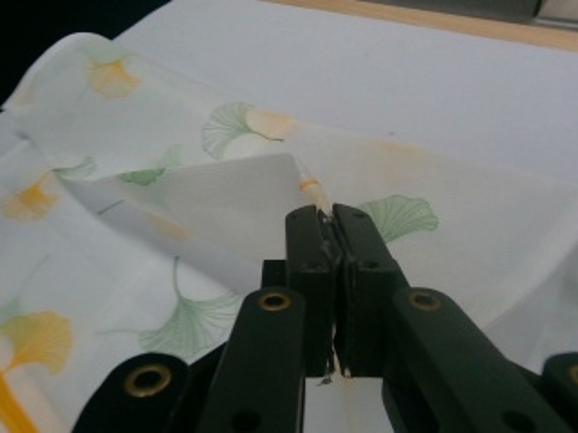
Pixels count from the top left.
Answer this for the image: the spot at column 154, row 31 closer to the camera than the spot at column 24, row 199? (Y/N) N.
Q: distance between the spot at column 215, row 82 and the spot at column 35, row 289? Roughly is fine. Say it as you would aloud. Twenty-one centimetres.
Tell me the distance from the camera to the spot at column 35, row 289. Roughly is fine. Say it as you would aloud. Twenty-four centimetres.
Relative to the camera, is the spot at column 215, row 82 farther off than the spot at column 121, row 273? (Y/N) Y.
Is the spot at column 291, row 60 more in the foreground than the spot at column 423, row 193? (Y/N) N.
